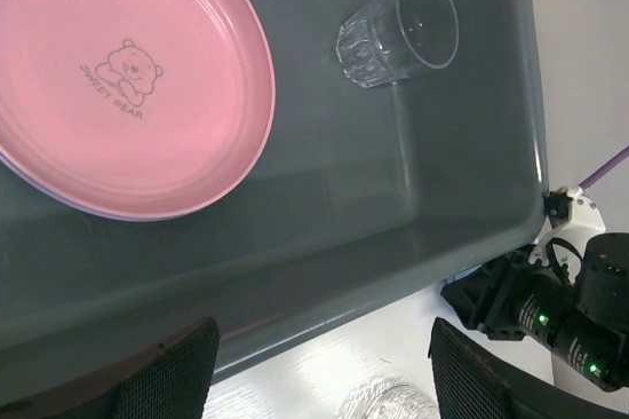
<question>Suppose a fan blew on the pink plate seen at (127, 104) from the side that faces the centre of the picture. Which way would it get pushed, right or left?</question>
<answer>left</answer>
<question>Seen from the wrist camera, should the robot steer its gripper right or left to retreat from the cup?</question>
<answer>left</answer>
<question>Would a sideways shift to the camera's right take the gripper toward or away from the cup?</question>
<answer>toward</answer>
